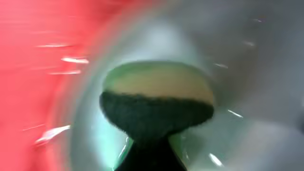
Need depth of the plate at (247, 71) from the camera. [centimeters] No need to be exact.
10cm
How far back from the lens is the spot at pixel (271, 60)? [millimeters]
98mm
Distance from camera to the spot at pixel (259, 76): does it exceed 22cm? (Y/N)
N
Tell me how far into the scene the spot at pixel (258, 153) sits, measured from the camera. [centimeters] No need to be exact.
11cm
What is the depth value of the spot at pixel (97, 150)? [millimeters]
104mm
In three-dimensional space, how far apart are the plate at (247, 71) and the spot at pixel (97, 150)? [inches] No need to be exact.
4in
